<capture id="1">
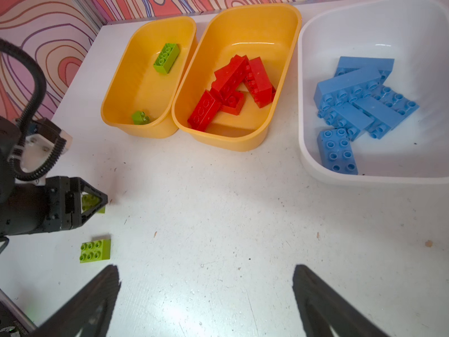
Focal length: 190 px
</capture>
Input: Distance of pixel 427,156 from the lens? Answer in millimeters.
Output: About 268 mm
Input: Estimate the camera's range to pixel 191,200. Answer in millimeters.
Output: About 317 mm
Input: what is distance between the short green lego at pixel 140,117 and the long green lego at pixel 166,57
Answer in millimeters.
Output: About 155 mm
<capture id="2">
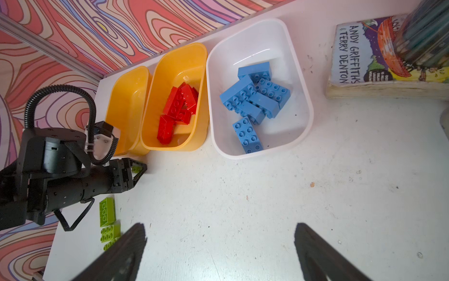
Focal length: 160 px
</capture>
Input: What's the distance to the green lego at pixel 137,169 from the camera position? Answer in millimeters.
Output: About 404 mm
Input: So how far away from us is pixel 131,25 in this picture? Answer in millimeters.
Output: About 500 mm
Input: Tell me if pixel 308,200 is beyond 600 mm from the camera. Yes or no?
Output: No
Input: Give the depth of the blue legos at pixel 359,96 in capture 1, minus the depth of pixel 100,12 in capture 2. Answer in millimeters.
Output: -198 mm
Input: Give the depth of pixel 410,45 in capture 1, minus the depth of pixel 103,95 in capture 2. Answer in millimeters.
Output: -343 mm
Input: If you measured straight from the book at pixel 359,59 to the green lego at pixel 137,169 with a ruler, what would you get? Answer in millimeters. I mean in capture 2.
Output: About 494 mm
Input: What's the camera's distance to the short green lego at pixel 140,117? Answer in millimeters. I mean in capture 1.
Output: About 357 mm
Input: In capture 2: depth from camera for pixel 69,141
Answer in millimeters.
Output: About 232 mm
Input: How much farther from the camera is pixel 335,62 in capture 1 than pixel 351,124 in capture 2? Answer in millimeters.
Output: 70 mm
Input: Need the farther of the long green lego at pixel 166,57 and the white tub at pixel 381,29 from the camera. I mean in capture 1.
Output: The long green lego
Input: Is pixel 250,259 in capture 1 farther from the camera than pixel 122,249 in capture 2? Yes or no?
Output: Yes
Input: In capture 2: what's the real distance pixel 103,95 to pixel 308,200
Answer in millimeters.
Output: About 788 mm
